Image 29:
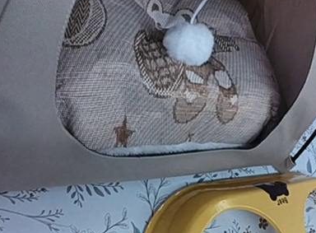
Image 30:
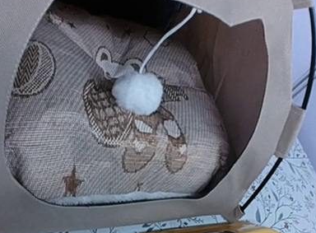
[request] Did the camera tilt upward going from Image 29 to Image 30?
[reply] yes
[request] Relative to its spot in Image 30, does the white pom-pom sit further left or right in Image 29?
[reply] right
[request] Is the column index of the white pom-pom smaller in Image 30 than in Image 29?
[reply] yes
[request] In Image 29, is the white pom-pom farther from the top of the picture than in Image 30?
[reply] no
